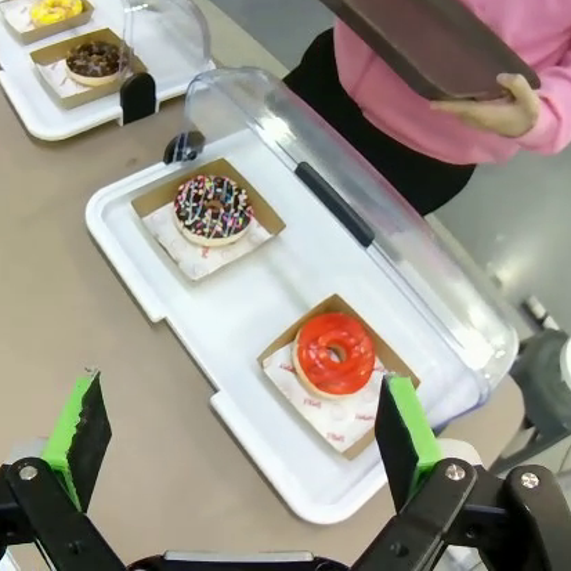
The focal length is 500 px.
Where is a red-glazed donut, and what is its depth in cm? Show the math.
Position in the image: (333, 356)
Edges: (320, 316), (346, 394)
Apparent size = √((346 - 320)² + (394 - 316)²) = 82 px
True size ≈ 9.0 cm
Distance = focal length × true size / apparent size = 500 × 9.0 / 82 = 54.9 cm
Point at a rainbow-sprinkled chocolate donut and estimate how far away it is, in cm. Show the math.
Position in the image: (213, 210)
Edges: (174, 210), (252, 210)
Apparent size = 252 - 174 = 78 px
True size ≈ 9.3 cm
Distance = focal length × true size / apparent size = 500 × 9.3 / 78 = 59.6 cm
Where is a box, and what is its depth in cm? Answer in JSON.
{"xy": [333, 304], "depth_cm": 55.5}
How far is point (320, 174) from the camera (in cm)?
42.6
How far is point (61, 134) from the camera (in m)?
0.63
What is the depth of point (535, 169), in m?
2.35
